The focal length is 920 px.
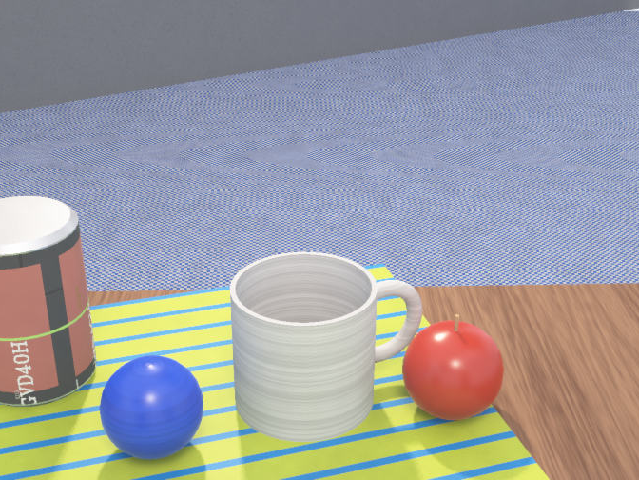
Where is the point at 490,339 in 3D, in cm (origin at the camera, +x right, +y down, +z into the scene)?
(10.0, 5.8, 54.0)

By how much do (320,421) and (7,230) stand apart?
0.685ft

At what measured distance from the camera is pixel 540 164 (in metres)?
2.906

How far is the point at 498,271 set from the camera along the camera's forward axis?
2277 millimetres

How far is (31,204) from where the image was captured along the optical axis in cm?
56.0

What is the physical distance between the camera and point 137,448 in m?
0.494

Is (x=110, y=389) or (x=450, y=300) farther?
(x=450, y=300)

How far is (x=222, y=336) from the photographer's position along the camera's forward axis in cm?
63.1

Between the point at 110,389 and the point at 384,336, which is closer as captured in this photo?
the point at 110,389

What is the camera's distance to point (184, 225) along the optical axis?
8.222 feet

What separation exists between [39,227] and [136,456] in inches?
5.59

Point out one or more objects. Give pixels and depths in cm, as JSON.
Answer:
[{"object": "mug", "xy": [314, 358], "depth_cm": 50.7}, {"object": "ball", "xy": [151, 407], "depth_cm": 48.8}, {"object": "can", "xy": [23, 299], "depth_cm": 52.5}]

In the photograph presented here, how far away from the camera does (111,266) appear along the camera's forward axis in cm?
229.9

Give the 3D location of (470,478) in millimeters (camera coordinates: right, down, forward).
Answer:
(83, 131, 505)

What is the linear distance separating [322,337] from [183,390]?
80mm

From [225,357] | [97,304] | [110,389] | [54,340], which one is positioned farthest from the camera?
[97,304]

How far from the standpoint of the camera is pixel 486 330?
0.639m
